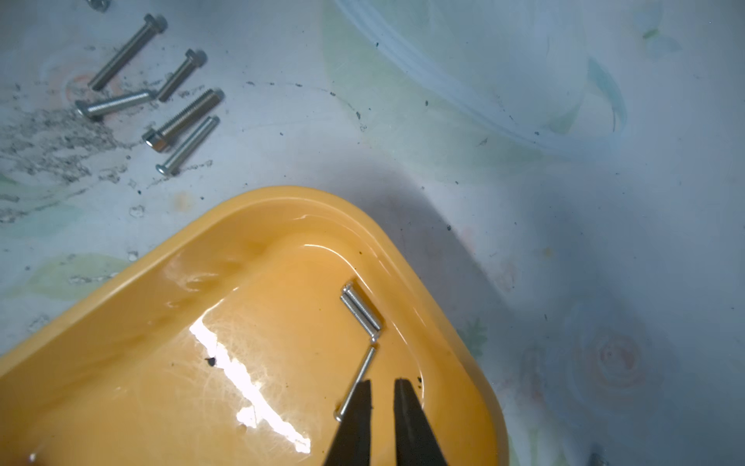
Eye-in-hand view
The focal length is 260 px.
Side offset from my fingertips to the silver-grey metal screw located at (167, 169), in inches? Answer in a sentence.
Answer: I need to move sideways to line up with the silver-grey metal screw located at (167, 169), and the move is 5.2 inches left.
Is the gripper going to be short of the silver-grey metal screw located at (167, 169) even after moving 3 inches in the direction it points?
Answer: yep
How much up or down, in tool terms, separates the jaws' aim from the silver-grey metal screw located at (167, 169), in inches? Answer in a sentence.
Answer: The up/down move of the end effector in its own frame that lines it up with the silver-grey metal screw located at (167, 169) is 2.1 inches up.
